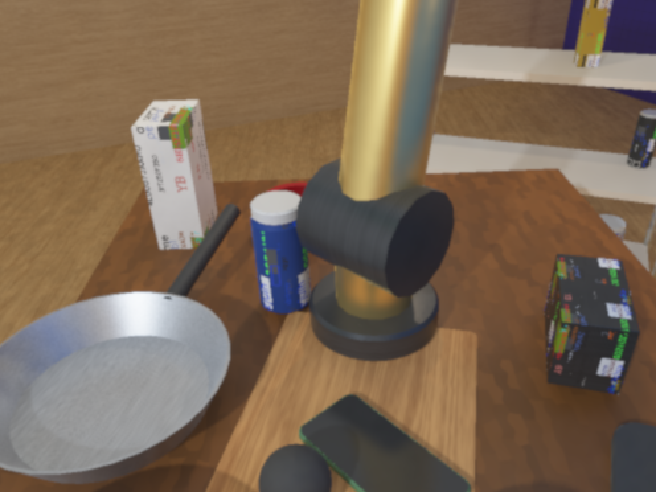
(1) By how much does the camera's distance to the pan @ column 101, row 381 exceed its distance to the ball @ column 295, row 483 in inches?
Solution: Depth difference is 6.5in.
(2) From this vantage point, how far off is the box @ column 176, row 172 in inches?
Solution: Depth: 29.0in.
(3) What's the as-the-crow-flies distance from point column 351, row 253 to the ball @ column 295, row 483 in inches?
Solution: About 8.5in apart.
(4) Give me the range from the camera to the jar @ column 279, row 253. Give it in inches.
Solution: Depth: 23.9in.
